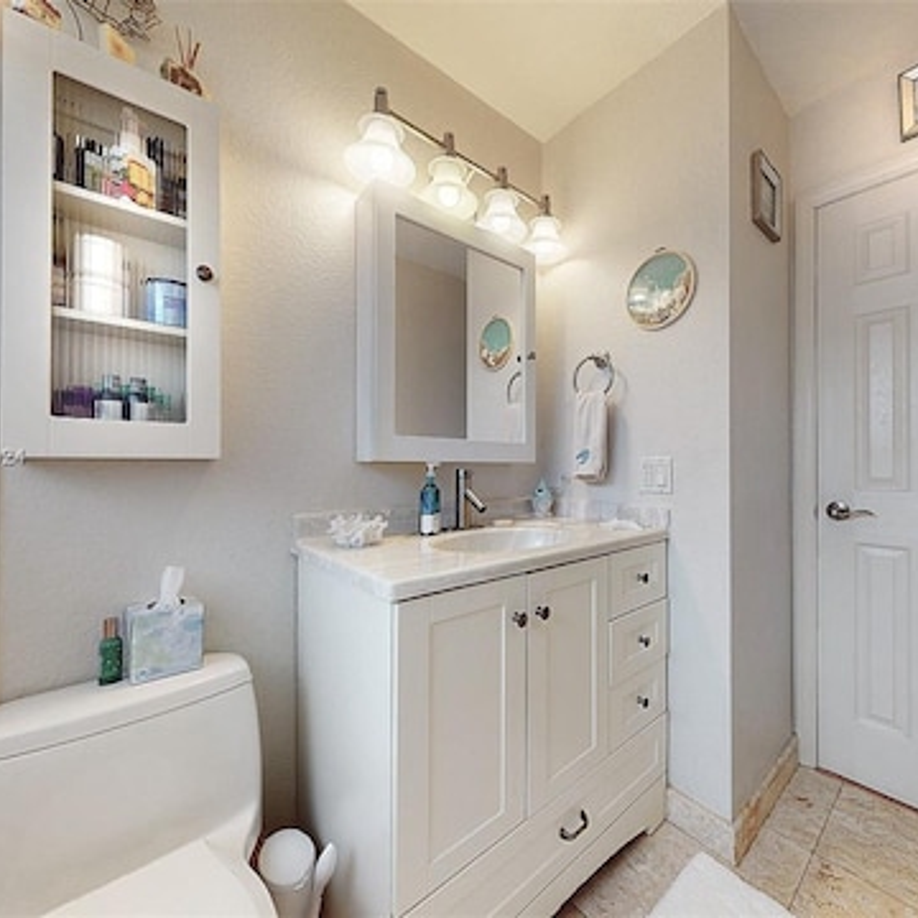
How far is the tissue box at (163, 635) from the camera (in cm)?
95.9
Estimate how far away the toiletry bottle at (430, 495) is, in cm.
144.2
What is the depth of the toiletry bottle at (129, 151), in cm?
100.8
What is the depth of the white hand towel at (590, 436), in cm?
163.8
